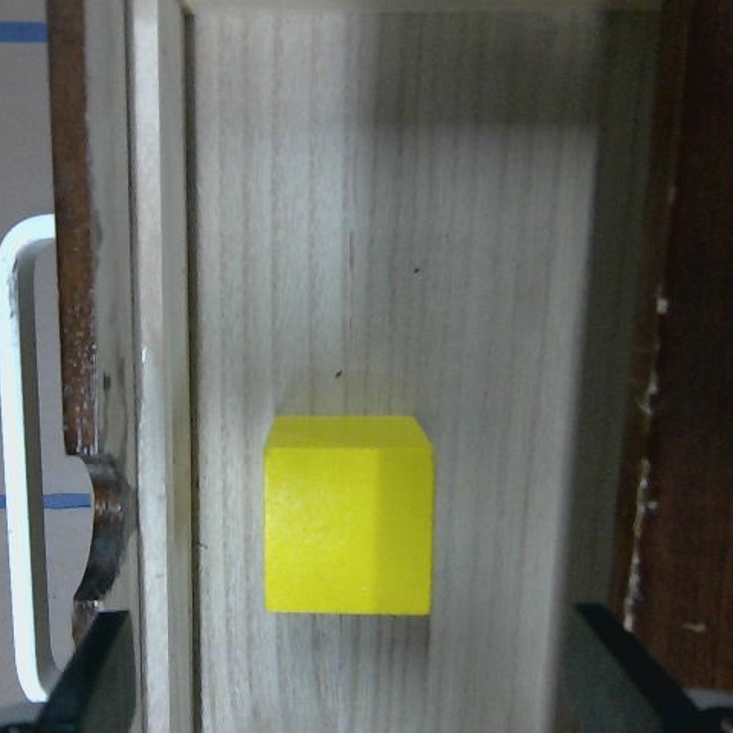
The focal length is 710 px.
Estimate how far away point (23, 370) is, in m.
0.22
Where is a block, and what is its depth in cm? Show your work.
Pixel: (348, 480)
Edge pixels: (264, 515), (432, 515)
Size in pixels = 432 - 264 = 168 px
Real size ≈ 4.8 cm
Distance = focal length * real size / size in pixels = 710 * 4.8 / 168 = 20.3 cm
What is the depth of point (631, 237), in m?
0.24
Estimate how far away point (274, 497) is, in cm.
20.2
